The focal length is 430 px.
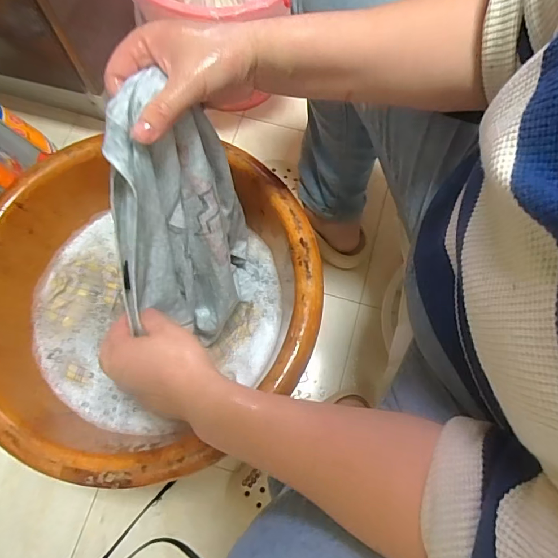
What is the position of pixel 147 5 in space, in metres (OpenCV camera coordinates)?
(-0.179, -0.373, 0.588)

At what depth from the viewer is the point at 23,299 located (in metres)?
0.518

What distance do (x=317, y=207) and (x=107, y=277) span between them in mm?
311

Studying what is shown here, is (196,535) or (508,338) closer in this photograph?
(508,338)

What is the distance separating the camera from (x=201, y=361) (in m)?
0.330

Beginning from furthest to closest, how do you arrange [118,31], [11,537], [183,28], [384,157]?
[118,31]
[11,537]
[384,157]
[183,28]

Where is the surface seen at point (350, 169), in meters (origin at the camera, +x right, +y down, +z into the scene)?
(0.097, -0.149, 0.586)

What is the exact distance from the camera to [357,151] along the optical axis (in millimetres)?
553

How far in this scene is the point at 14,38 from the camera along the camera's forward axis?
0.699m

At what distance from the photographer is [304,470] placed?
0.279m

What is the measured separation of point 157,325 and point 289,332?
14.3 centimetres

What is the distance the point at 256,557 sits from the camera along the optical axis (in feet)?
0.902

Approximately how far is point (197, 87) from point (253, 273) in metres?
0.301

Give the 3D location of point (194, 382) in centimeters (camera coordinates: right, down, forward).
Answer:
(-6.2, 7.7, 31.9)

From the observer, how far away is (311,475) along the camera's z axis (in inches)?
10.88

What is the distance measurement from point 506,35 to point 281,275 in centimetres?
35.3

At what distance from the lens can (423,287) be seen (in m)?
0.340

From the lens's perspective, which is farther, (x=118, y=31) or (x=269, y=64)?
(x=118, y=31)

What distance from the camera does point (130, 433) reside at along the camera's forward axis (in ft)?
1.661

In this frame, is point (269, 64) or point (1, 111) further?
point (1, 111)

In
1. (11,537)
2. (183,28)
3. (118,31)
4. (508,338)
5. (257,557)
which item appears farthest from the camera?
(118,31)

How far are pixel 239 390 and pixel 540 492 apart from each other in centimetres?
18.9

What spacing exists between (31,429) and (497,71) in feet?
1.632
